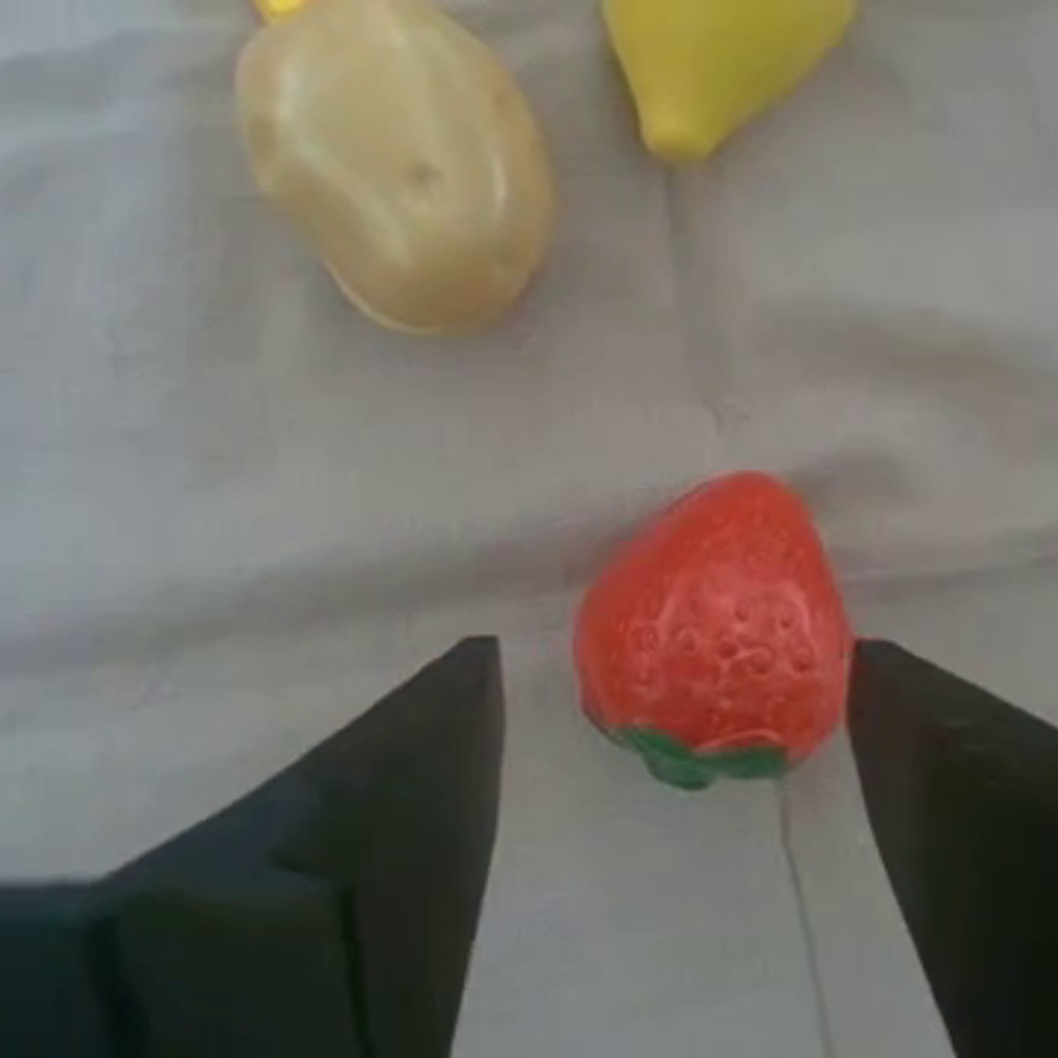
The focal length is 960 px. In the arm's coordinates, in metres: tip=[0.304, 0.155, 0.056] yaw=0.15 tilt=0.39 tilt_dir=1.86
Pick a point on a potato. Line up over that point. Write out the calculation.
Potato: at (395, 160)
Spot straight below the gripper: (687, 660)
Offset right in the picture ≈ -0.043 m
Offset up in the picture ≈ 0.075 m
Picture right, in the arm's axes = (cos(yaw), sin(yaw)) = (cos(0.15), sin(0.15)) = (0.989, 0.149)
Picture up, in the arm's axes = (-sin(yaw), cos(yaw)) = (-0.149, 0.989)
Move = offset right × picture right + offset up × picture up = -0.043 × (0.989, 0.149) + 0.075 × (-0.149, 0.989) = (-0.054, 0.068) m
New position = tip + move = (0.304, 0.155) + (-0.054, 0.068) = (0.250, 0.223) m
Distance to move = √((-0.054)² + 0.068²) = 0.087 m
Already lined up (within 0.02 m)? 0.087 ≥ 0.02, so no
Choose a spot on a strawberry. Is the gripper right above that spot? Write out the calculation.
Strawberry: at (718, 630)
Spot straight below the gripper: (687, 660)
Offset right in the picture ≈ 0.005 m
Offset up in the picture ≈ 0.004 m
Picture right, in the arm's axes = (cos(yaw), sin(yaw)) = (cos(0.15), sin(0.15)) = (0.989, 0.149)
Picture up, in the arm's axes = (-sin(yaw), cos(yaw)) = (-0.149, 0.989)
Move = offset right × picture right + offset up × picture up = 0.005 × (0.989, 0.149) + 0.004 × (-0.149, 0.989) = (0.004, 0.005) m
New position = tip + move = (0.304, 0.155) + (0.004, 0.005) = (0.308, 0.160) m
Distance to move = √(0.004² + 0.005²) = 0.006 m
Lined up (within 0.02 m)? 0.006 < 0.02, so yes
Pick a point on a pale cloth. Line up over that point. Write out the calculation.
Pale cloth: at (24, 501)
Spot straight below the gripper: (687, 660)
Offset right in the picture ≈ -0.124 m
Offset up in the picture ≈ 0.026 m
Picture right, in the arm's axes = (cos(yaw), sin(yaw)) = (cos(0.15), sin(0.15)) = (0.989, 0.149)
Picture up, in the arm's axes = (-sin(yaw), cos(yaw)) = (-0.149, 0.989)
Move = offset right × picture right + offset up × picture up = -0.124 × (0.989, 0.149) + 0.026 × (-0.149, 0.989) = (-0.127, 0.007) m
New position = tip + move = (0.304, 0.155) + (-0.127, 0.007) = (0.177, 0.162) m
Distance to move = √((-0.127)² + 0.007²) = 0.127 m
Already lined up (within 0.02 m)? 0.127 ≥ 0.02, so no
